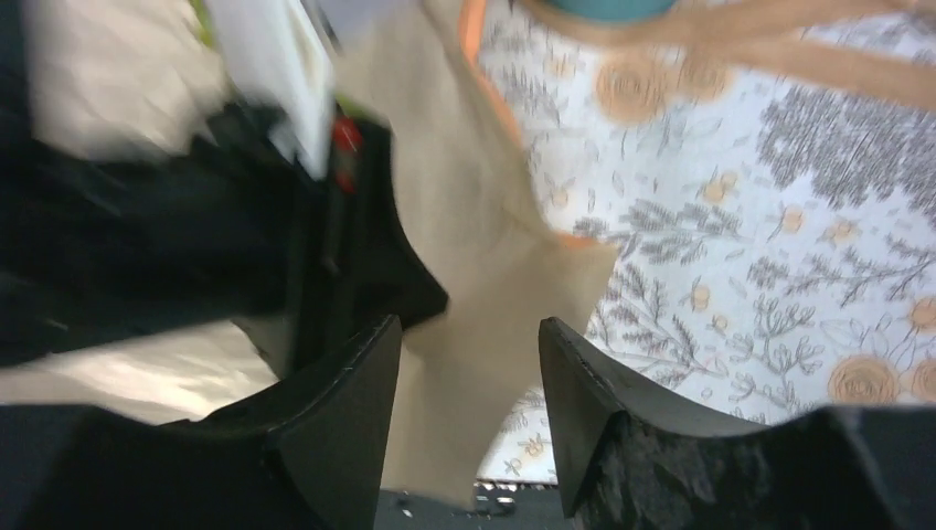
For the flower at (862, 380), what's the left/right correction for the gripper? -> Just about 0.224 m to the right.
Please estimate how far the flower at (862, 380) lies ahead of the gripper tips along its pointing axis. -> 0.044 m.
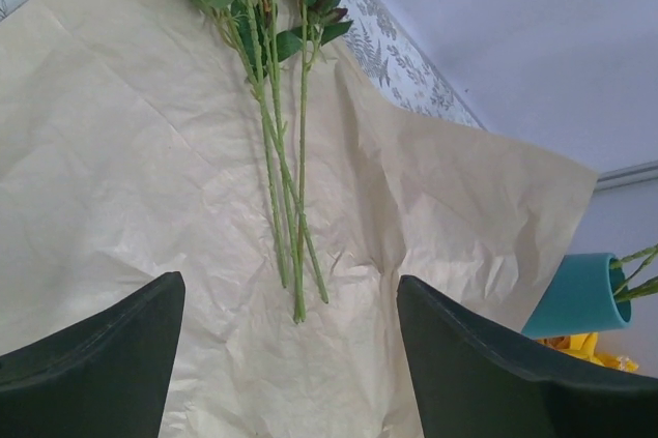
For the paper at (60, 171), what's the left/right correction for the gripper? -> Just about 0.156 m to the left.
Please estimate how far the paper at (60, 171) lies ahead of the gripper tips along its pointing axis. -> 0.136 m.
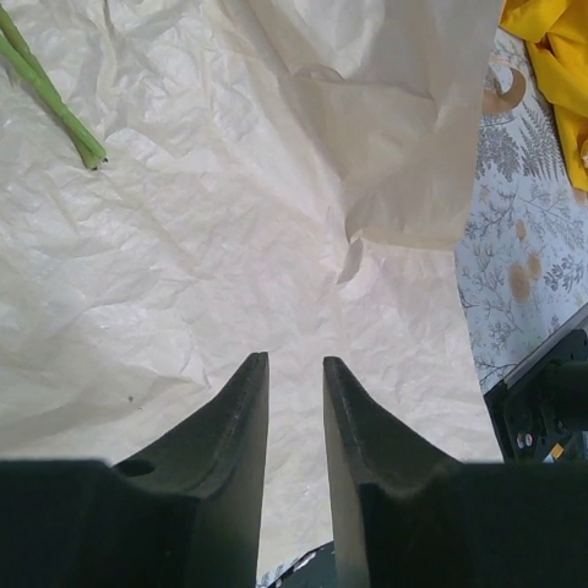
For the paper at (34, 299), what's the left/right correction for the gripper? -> Just about 0.106 m to the left.
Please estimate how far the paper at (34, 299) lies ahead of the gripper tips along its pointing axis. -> 0.053 m.
